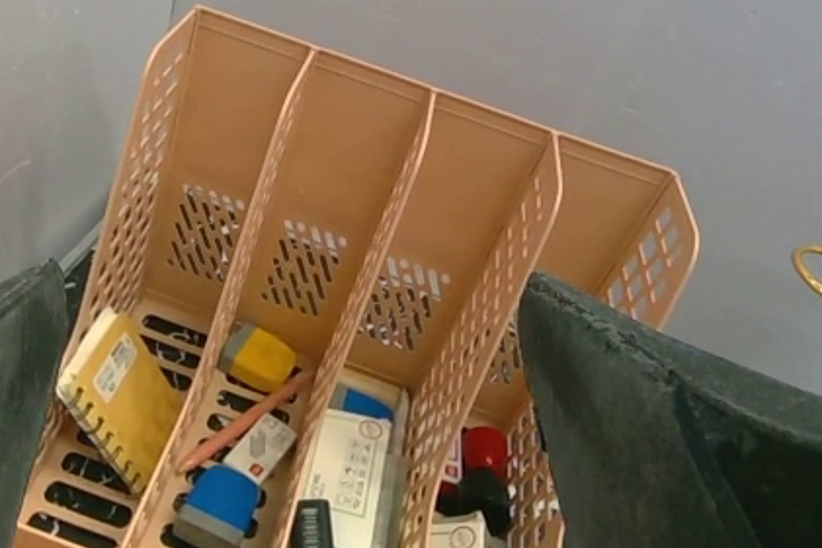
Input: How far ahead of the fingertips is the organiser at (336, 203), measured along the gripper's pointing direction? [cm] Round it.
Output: 26
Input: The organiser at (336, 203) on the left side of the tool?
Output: no
